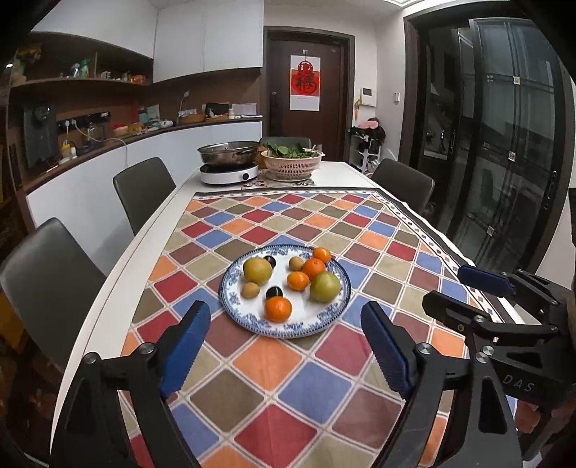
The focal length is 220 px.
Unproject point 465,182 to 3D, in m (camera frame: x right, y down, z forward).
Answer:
(1.224, -0.426, 1.096)

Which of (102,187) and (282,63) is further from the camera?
(282,63)

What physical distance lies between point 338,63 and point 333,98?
47.0cm

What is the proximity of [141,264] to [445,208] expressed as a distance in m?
1.900

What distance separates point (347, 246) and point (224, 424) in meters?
0.417

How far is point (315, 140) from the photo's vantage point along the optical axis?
91.14 inches

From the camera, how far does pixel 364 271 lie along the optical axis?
16.18 inches

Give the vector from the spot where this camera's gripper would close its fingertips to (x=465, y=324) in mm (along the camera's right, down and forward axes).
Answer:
(103, 11, -41)

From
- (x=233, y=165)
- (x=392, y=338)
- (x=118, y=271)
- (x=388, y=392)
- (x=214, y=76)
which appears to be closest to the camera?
(x=392, y=338)

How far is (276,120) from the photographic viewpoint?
2.133 m

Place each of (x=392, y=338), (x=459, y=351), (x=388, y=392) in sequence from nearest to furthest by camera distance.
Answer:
(x=392, y=338)
(x=388, y=392)
(x=459, y=351)

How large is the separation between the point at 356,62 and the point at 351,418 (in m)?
2.697

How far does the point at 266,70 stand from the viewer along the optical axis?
5.926 feet

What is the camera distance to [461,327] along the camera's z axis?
92 millimetres

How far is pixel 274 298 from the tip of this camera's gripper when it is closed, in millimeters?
182

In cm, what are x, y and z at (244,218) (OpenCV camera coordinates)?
(-11.2, -7.2, 59.2)

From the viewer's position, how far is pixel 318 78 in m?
1.904

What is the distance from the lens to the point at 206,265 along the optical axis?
422 millimetres

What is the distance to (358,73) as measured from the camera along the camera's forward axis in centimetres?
174.9

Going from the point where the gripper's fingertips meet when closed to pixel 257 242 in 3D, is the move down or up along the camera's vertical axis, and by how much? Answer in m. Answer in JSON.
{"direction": "up", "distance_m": 0.039}

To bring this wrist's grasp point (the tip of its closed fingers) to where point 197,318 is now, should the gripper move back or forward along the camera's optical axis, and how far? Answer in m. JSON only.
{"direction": "back", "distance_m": 0.029}

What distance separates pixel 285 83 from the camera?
190.8 cm

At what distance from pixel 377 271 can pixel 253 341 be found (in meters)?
0.271

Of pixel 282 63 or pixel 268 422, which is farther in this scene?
pixel 282 63

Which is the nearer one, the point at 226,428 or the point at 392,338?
the point at 392,338

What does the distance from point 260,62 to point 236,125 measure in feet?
2.080

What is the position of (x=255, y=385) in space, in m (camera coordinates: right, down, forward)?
(-0.037, 0.171, 0.229)
